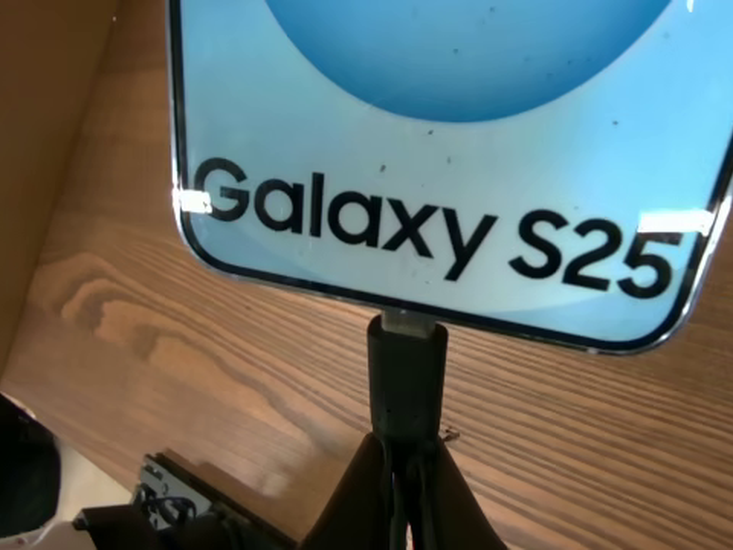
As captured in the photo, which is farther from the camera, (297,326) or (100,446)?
(100,446)

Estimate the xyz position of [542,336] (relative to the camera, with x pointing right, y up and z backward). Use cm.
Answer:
(2.4, -0.8, -6.5)

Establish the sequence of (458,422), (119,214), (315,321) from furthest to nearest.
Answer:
(119,214), (315,321), (458,422)

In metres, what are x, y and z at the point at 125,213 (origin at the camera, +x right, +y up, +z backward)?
(-0.323, 0.084, -0.693)

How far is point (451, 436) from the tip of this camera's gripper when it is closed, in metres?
0.312

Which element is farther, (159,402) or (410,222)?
(159,402)

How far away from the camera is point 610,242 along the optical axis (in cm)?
5.9

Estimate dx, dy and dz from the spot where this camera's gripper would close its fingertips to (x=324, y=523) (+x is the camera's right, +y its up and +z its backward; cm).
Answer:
(-1.2, 0.4, 3.3)

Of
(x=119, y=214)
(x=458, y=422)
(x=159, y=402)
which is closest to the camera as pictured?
(x=458, y=422)

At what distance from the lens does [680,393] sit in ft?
1.007

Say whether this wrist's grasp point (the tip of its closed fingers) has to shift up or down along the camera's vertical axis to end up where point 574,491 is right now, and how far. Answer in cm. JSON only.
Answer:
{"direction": "down", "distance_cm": 11.5}

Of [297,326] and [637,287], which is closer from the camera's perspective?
[637,287]

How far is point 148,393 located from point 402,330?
592mm

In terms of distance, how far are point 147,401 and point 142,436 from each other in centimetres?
3.9

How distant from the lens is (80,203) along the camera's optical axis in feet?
2.508

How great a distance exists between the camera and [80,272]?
2.385ft

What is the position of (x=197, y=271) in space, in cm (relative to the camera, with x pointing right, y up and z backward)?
(-19.3, 0.5, -58.9)

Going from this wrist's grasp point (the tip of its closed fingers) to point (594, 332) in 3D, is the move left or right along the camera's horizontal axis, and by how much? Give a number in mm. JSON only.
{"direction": "right", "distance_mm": 22}

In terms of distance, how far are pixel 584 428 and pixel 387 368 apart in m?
0.309

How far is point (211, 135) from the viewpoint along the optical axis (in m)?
0.069

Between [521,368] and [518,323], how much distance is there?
0.323 metres

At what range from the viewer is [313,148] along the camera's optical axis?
66 millimetres

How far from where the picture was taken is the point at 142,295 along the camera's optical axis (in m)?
0.638

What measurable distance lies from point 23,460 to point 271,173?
7.313 feet

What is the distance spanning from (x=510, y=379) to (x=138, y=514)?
1.002 ft

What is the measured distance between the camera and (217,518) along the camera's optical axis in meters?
0.455

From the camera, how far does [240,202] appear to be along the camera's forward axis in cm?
7.1
